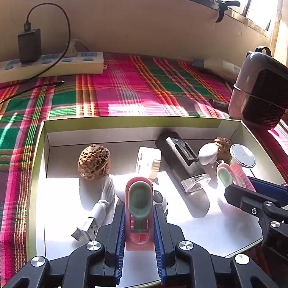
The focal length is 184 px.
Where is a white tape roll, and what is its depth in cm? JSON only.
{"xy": [149, 161], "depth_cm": 15.5}
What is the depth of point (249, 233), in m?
0.149
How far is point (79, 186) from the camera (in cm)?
15.5
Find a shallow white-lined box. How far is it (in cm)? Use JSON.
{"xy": [38, 169], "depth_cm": 13.2}
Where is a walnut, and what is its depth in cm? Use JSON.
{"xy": [94, 162], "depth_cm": 14.5}
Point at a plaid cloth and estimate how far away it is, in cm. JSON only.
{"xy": [138, 92], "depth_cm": 28.2}
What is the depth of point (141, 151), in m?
0.159
